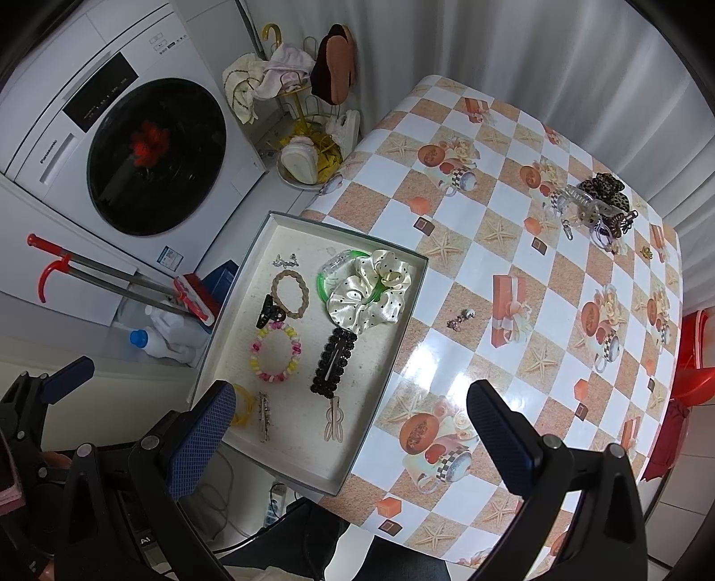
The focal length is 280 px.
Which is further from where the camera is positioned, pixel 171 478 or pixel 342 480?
pixel 342 480

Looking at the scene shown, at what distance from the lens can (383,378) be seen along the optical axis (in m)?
0.304

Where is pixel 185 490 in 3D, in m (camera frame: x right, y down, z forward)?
(-0.053, 0.059, 0.061)

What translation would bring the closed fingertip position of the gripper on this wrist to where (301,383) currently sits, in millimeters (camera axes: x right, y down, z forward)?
(-58, 55, 180)

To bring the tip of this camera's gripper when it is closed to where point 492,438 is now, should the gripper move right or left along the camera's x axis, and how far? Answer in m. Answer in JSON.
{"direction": "right", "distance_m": 0.051}

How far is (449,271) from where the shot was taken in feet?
1.075

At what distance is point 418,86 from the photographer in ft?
1.407

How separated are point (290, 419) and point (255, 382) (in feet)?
0.206

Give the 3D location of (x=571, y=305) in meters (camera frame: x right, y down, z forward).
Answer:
(0.312, 0.001, 0.297)

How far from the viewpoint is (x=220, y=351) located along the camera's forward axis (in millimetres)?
325

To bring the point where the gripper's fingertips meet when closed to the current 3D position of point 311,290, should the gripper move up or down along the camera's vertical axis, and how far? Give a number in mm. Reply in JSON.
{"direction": "up", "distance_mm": 54}

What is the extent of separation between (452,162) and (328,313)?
298mm

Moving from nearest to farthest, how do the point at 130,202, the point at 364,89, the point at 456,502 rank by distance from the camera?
the point at 456,502, the point at 130,202, the point at 364,89

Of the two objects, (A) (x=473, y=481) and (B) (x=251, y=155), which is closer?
(A) (x=473, y=481)

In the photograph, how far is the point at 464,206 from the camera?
0.347 metres

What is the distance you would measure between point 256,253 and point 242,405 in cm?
19.5

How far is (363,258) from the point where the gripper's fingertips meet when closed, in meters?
0.188

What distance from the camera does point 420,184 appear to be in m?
0.359

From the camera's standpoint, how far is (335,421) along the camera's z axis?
0.295m

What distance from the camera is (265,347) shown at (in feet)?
1.056

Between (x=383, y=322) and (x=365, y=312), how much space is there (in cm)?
2.4

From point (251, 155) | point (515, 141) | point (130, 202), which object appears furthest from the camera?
point (251, 155)

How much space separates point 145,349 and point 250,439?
0.697 metres

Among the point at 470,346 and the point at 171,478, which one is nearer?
the point at 171,478

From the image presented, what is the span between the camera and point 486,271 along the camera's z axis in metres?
0.323

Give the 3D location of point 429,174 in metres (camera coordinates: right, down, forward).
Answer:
(0.116, -0.194, 0.363)

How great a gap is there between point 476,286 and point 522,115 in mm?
432
